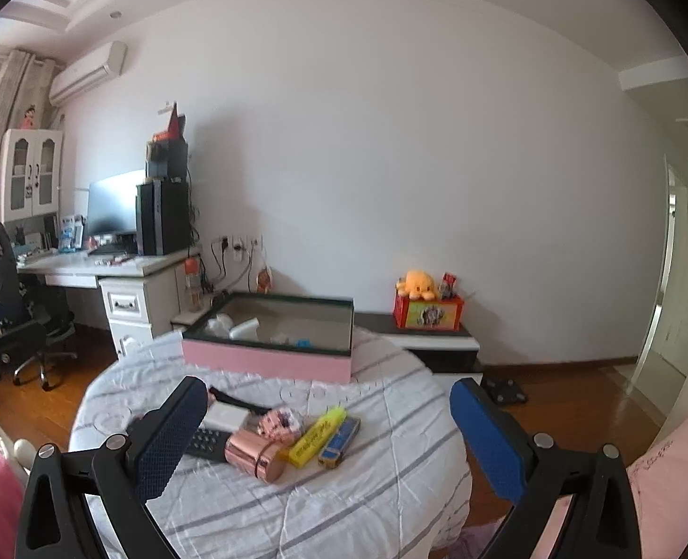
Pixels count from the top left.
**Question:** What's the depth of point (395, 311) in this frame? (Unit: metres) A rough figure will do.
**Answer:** 1.5

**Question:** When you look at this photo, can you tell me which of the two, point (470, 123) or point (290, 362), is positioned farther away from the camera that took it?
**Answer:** point (470, 123)

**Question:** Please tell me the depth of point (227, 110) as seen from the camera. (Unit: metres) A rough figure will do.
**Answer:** 1.3

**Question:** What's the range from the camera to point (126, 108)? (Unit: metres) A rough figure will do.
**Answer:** 1.3

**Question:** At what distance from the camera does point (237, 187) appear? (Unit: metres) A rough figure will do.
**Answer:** 1.4

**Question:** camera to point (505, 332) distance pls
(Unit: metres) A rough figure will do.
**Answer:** 1.6

